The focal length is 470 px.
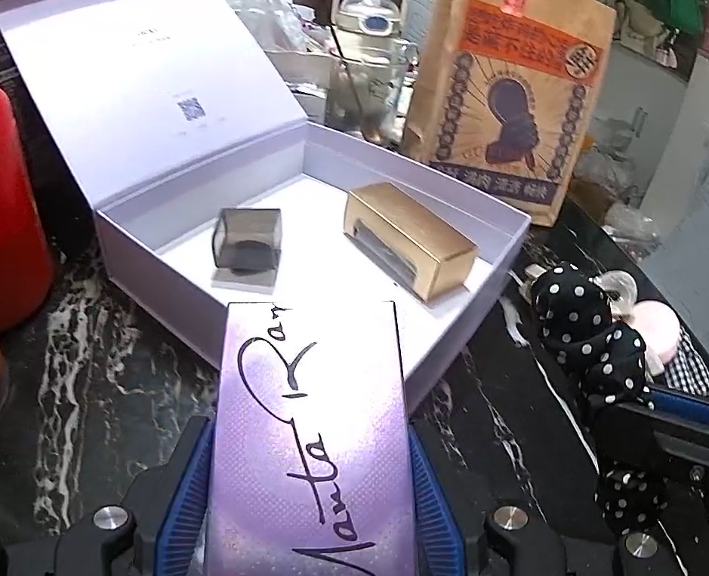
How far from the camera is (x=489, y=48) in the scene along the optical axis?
13.06 inches

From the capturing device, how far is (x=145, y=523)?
7.1 cm

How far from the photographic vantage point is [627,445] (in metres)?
0.123

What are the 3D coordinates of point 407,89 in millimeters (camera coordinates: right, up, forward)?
(74, 262, 573)

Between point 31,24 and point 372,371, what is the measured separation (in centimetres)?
36.7

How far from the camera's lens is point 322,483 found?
0.103 m

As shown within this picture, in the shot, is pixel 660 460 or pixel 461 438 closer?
pixel 660 460

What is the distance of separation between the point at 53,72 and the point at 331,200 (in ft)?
0.852

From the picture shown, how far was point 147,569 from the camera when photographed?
0.062 meters

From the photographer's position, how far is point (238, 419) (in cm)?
11.0

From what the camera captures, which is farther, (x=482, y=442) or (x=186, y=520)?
(x=482, y=442)

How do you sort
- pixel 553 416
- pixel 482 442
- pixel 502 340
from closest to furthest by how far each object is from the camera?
pixel 482 442 → pixel 553 416 → pixel 502 340

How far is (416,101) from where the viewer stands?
41.3 centimetres

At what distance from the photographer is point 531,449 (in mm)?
248

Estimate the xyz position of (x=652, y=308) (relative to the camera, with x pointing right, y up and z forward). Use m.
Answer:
(0.235, -0.013, 0.310)

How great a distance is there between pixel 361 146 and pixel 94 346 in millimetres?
270

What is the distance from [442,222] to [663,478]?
0.815 ft

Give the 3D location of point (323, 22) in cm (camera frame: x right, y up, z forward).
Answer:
(-21.0, 226.5, 348.5)

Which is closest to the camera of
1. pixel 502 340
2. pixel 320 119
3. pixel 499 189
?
pixel 502 340

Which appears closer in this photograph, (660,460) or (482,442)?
(660,460)

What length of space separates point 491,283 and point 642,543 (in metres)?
0.231

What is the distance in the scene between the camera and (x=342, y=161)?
0.411 m

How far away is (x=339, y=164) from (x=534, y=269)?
198 millimetres
